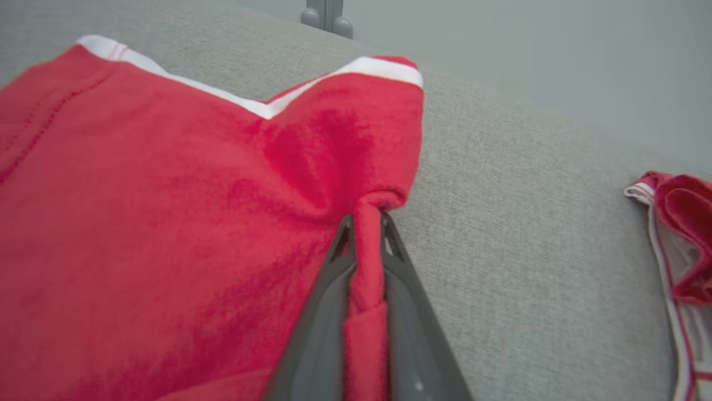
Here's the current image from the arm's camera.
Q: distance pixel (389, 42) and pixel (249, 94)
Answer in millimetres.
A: 447
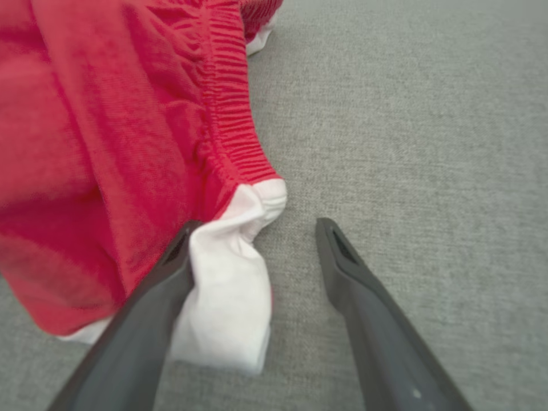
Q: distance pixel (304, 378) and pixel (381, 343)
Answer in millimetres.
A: 30
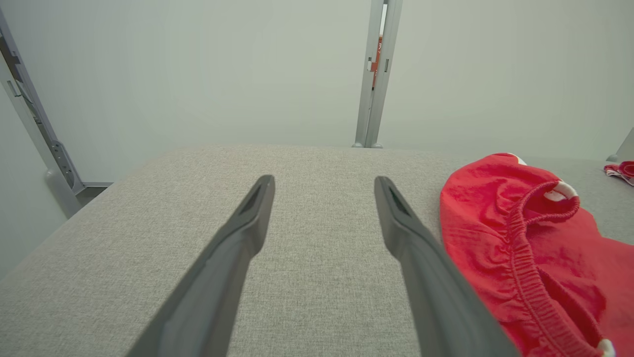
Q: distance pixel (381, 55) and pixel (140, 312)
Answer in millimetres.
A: 728
